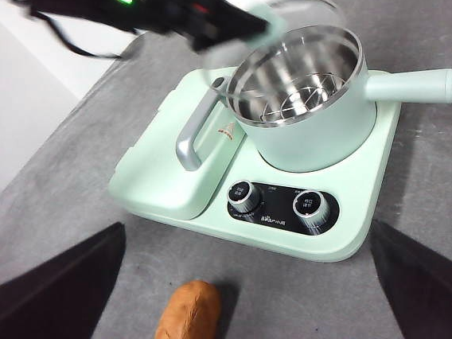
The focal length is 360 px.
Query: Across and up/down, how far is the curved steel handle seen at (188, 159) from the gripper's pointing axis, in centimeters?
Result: 7.1 to the left, 9.9 down
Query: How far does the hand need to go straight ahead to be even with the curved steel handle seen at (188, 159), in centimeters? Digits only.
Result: 29.4
